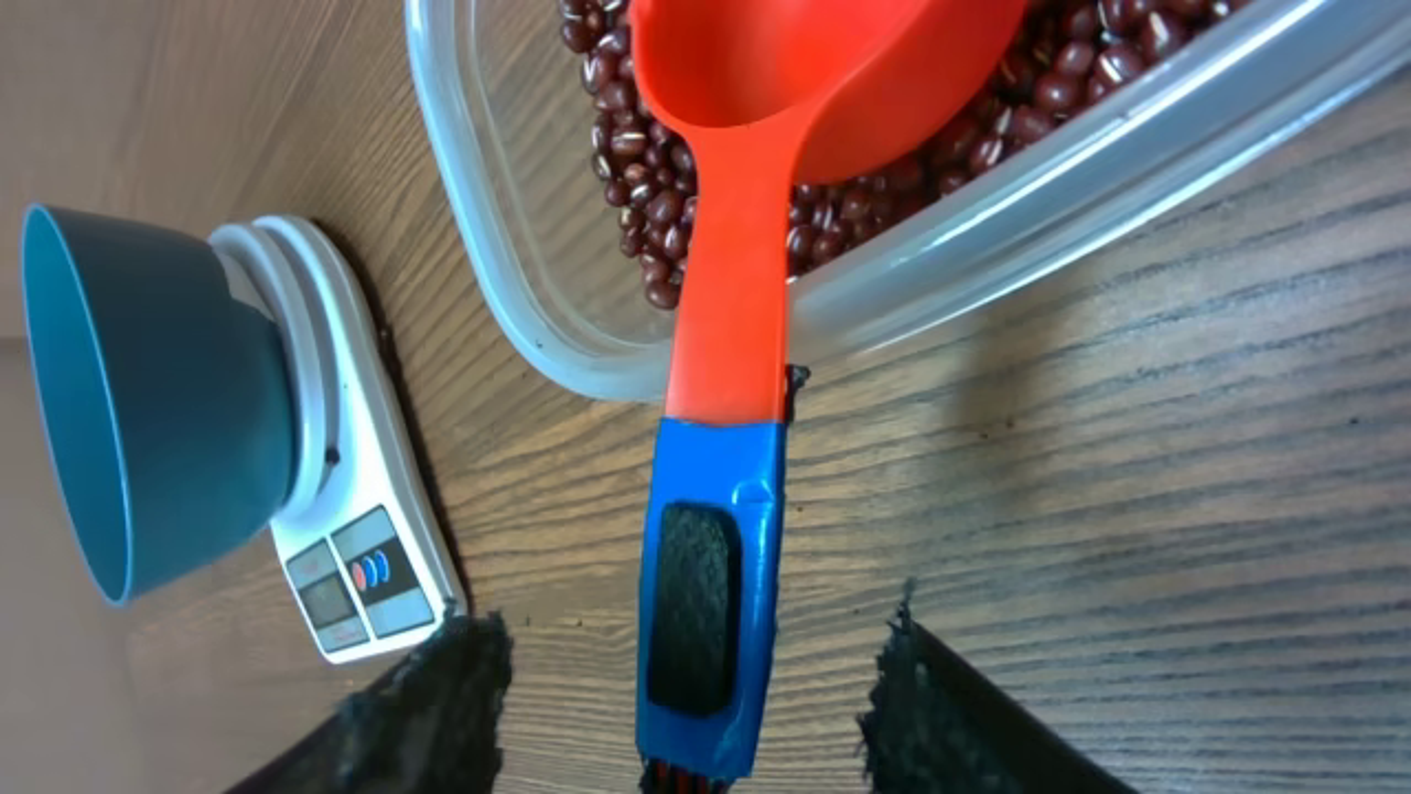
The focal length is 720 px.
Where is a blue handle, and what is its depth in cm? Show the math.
Pixel: (717, 470)
Edge pixels: (639, 594), (775, 603)
Size in the image = √((775 − 639)² + (603 − 594)²) = 136 px
True size ≈ 1.7 cm
Distance = focal length × true size ÷ size in the image = 720 × 1.7 ÷ 136 = 9.0 cm
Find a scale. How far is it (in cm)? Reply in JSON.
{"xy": [360, 541], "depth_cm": 32.7}
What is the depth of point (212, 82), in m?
0.43
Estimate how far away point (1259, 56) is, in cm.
6.4
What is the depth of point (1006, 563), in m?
0.16
